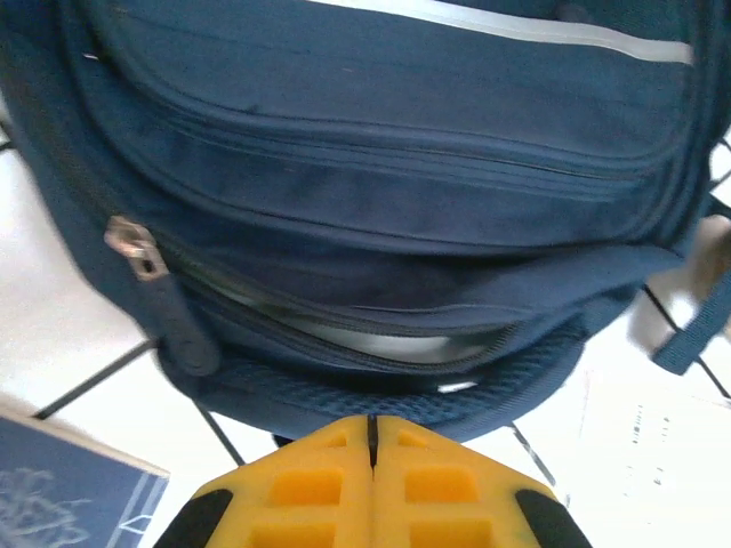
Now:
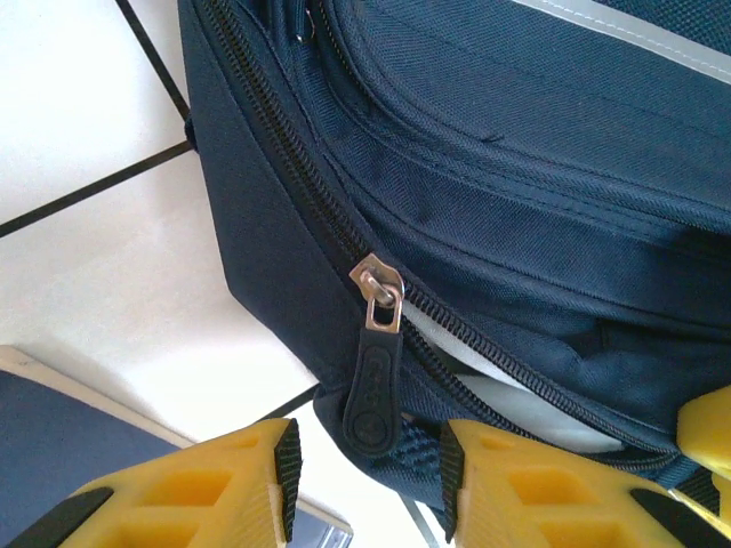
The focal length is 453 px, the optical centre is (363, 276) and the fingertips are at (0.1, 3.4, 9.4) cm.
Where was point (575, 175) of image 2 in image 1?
[337, 127]
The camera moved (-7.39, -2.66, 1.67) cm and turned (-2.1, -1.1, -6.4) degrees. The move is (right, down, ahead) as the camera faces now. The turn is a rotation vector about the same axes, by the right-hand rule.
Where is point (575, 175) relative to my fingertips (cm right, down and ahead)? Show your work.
Match in image 1: (337, 127)
Lens distortion: small
With the camera's turn undone = (337, 127) rotated by (2.1, 1.1, 6.4) degrees = (363, 107)
Shift in x = 363 − 575 = -212 px
Pixels from centre = 363 − 363 = 0 px
Depth = (focal length × move right − pixels from centre × move ahead) ÷ shift = (453 × (-7.39) − 0 × 1.67) ÷ (-212) = (-3347.67 − 0) ÷ (-212) = -3347.67 ÷ (-212) = 15.8 cm
Right of the camera = (x − centre x) × depth ÷ focal length = (575 − 363) × 15.8 ÷ 453 = 7.4 cm
Down from the camera = (y − centre y) × depth ÷ focal length = (175 − 276) × 15.8 ÷ 453 = -3.5 cm
From the fingertips = (right, down, depth) − fingertips = (7.4, -3.5, 15.8) − (0.1, 3.4, 9.4) = (7.3, -6.9, 6.4) cm
Is that point where the fingertips would close? no
